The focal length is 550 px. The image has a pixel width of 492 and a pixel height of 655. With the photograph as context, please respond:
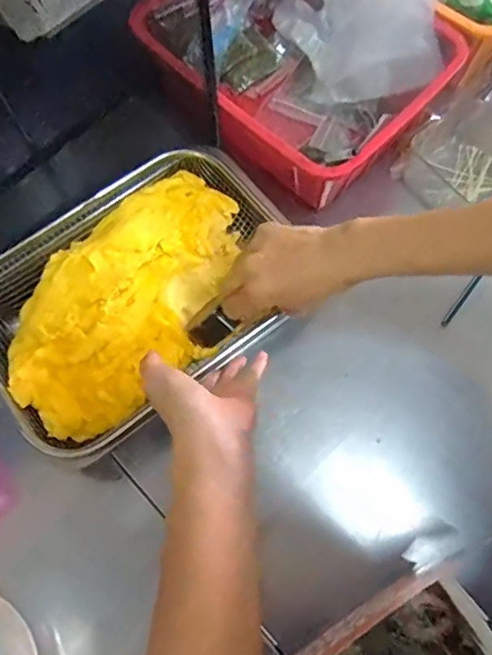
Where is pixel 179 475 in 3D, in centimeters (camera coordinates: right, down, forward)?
(-4.0, 8.9, 33.4)

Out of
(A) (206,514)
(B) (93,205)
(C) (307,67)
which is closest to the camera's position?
(A) (206,514)

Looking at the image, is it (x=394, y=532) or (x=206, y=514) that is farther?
(x=394, y=532)

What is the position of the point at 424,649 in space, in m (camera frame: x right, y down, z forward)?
(0.140, 0.254, 0.438)

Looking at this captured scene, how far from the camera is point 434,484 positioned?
0.522 m

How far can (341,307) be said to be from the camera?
1.815ft

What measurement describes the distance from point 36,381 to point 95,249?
0.439 feet

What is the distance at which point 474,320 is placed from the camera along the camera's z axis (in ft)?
1.787

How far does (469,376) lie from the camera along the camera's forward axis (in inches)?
21.94

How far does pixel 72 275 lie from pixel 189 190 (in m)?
0.142

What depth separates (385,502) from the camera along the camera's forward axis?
1.689 ft

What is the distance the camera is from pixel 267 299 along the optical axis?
0.437m

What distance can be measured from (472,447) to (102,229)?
0.414 meters

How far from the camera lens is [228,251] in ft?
1.876

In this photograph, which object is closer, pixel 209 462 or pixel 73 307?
pixel 209 462

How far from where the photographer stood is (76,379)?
49.5 centimetres

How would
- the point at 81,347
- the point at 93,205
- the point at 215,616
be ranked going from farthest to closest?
1. the point at 93,205
2. the point at 81,347
3. the point at 215,616

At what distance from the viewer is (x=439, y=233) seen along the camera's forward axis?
0.387 metres

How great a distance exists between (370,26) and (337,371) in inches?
13.92

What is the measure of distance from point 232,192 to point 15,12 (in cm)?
24.9

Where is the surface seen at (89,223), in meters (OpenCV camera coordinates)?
(-0.157, -0.105, 0.554)

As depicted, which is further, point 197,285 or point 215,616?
point 197,285

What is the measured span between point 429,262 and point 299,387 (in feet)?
0.636
